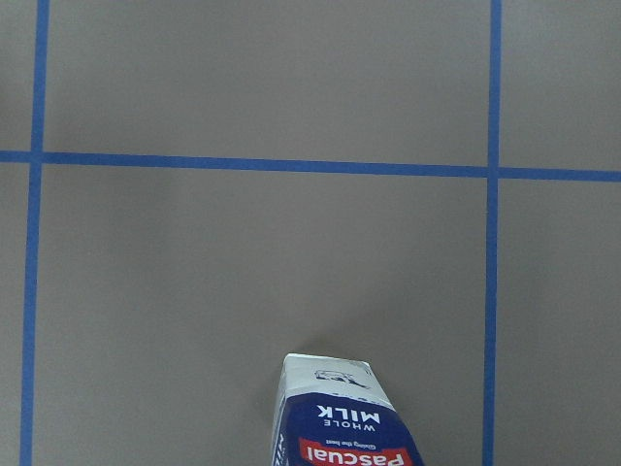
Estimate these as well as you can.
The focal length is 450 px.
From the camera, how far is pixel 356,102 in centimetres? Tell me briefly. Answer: Depth: 40.2 centimetres.
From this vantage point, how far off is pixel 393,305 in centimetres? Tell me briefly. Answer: I'd say 40.0 centimetres.
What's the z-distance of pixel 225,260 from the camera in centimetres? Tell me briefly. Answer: It's 39.3 centimetres away.
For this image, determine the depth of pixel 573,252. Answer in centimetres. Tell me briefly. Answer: Maybe 41.0 centimetres.
